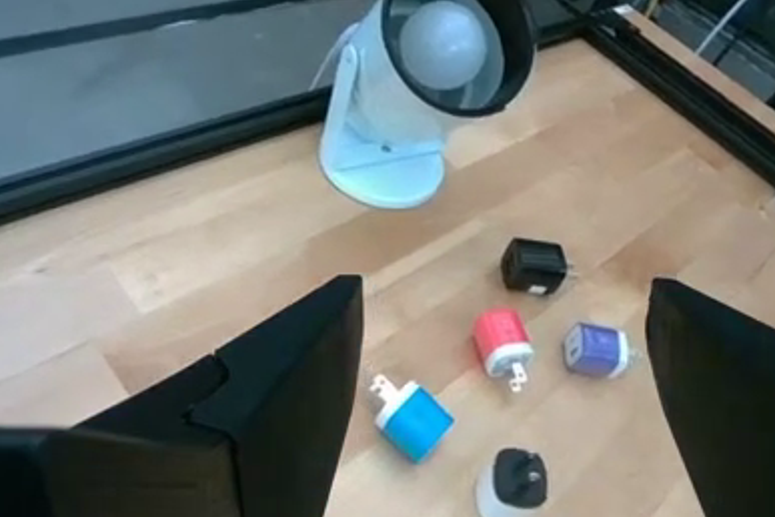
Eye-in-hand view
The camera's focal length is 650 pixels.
how long the red charger @ (505, 351) is?
(A) 18 cm
(B) 10 cm
(C) 5 cm
C
Jaw opening for the red charger @ (505, 351)? Roughly is fine.
3 cm
Camera-to-red charger @ (505, 351) range?
(A) 83 cm
(B) 117 cm
(C) 59 cm
(D) 42 cm
D
